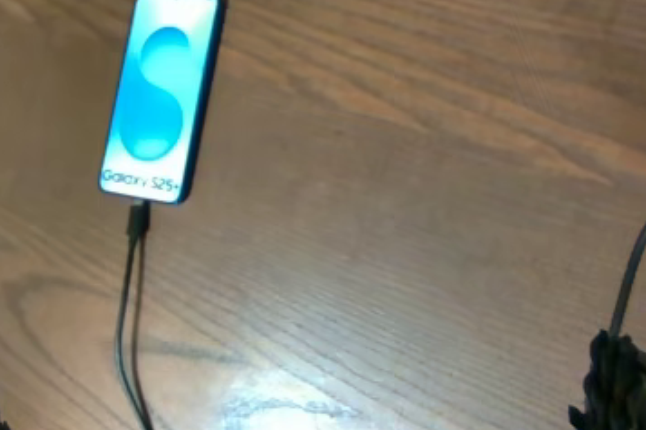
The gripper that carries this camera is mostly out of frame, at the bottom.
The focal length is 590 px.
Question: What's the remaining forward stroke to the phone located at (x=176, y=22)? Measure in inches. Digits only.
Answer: 14.8

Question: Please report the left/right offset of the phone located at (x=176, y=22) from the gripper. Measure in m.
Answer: left: 0.074

